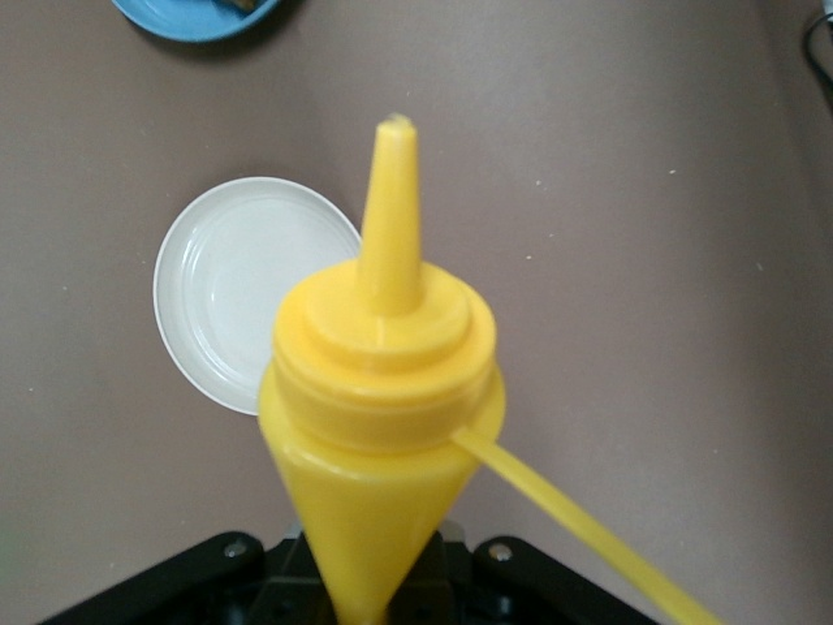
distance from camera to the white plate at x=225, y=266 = 42.8 cm
